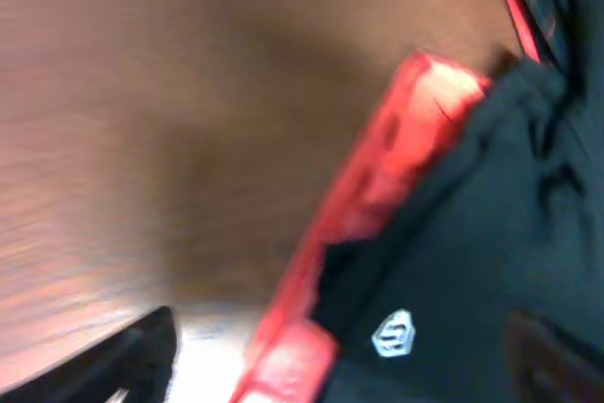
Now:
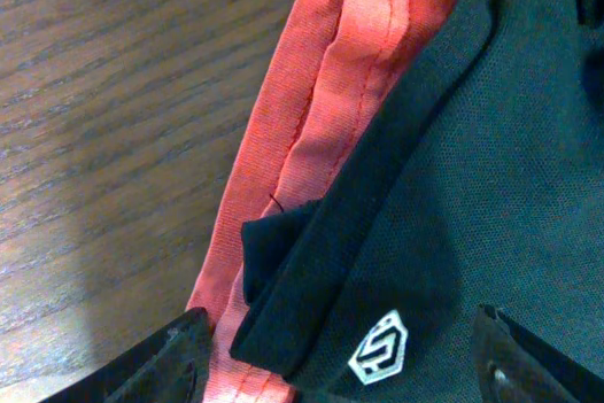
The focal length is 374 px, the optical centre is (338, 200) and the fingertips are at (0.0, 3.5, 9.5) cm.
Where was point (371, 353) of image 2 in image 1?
[387, 336]
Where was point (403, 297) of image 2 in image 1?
[413, 304]
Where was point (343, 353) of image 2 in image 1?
[368, 332]
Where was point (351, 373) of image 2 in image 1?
[373, 346]
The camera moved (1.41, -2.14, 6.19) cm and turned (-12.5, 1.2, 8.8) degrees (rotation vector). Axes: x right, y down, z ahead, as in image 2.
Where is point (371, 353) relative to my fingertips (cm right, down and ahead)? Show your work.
Same point in image 1: (387, 336)
Lens distortion: small
Without the rotation = (387, 336) rotated by (12.5, -1.2, -8.8) degrees = (390, 241)
Parallax in y = 241 - 353 = -112 px
Pixels from centre = 241 - 200 = 41 px
Depth = (focal length * move down - pixels from centre * move ahead) / parallax = (374 * (-2.14) - 41 * 6.19) / (-112) = (-800.36 - 253.79) / (-112) = -1054.15 / (-112) = 9.4 cm
Right of the camera = (x - centre x) * depth / focal length = (371 - 338) * 9.4 / 374 = 0.8 cm
Down from the camera = (y - centre y) * depth / focal length = (353 - 200) * 9.4 / 374 = 3.8 cm
From the fingertips = (right, down, depth) - fingertips = (0.8, 3.8, 9.4) - (0.0, 3.5, 9.5) = (0.8, 0.3, -0.1) cm
Between the fingers? yes
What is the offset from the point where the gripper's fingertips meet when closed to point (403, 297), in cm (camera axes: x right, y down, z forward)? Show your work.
Same point in image 1: (413, 304)
Lens distortion: small
Without the rotation = (413, 304) rotated by (12.5, -1.2, -8.8) degrees = (411, 208)
Parallax in y = 208 - 297 = -89 px
Pixels from centre = 208 - 200 = 8 px
Depth = (focal length * move down - pixels from centre * move ahead) / parallax = (374 * (-2.14) - 8 * 6.19) / (-89) = (-800.36 - 49.52) / (-89) = -849.88 / (-89) = 9.5 cm
Right of the camera = (x - centre x) * depth / focal length = (403 - 338) * 9.5 / 374 = 1.7 cm
Down from the camera = (y - centre y) * depth / focal length = (297 - 200) * 9.5 / 374 = 2.5 cm
From the fingertips = (right, down, depth) - fingertips = (1.7, 2.5, 9.5) - (0.0, 3.5, 9.5) = (1.7, -1.0, 0.0) cm
Between the fingers? yes
